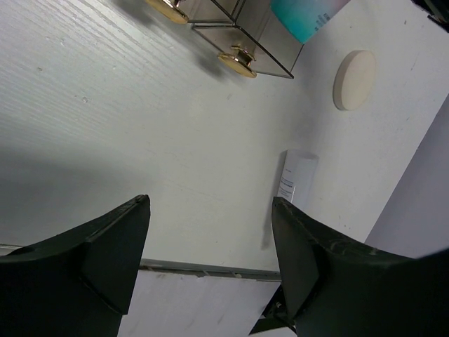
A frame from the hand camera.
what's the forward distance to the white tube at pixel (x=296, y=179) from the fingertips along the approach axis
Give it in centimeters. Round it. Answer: 15
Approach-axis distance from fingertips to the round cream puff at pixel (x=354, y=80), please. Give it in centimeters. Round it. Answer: 28
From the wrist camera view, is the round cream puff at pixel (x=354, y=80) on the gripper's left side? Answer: no
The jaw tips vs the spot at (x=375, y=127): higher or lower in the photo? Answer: lower
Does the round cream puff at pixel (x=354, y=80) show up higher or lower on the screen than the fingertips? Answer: higher
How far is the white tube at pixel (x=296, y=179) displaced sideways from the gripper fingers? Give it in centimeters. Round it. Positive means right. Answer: +11
